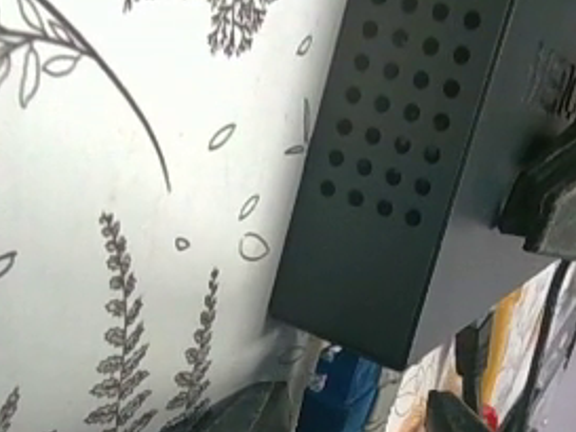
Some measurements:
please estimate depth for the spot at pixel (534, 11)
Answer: About 127 mm
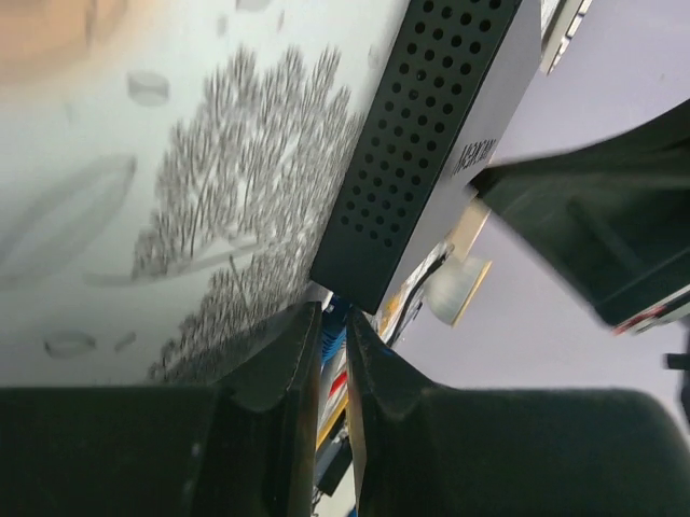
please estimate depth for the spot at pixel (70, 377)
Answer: About 64 mm
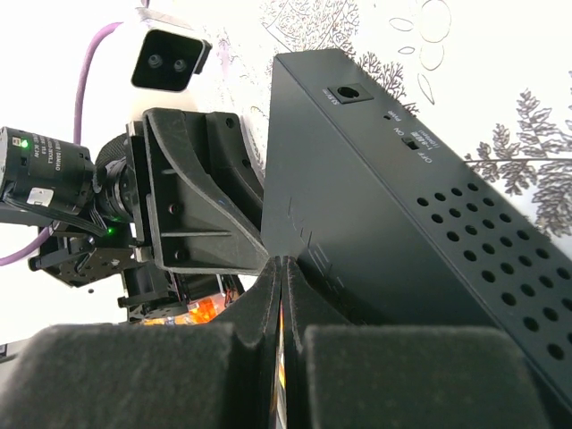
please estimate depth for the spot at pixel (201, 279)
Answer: About 503 mm
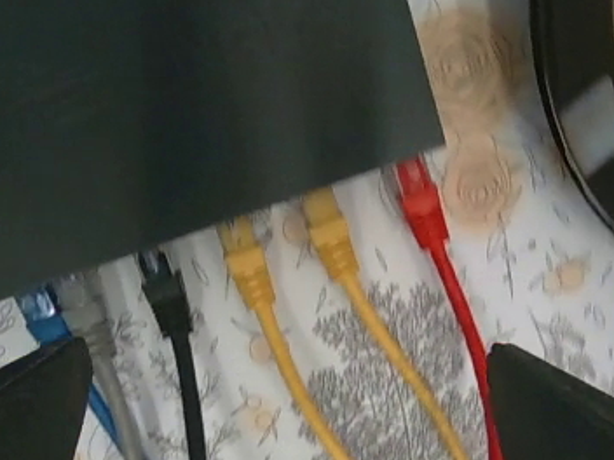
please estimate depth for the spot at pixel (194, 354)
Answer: About 254 mm
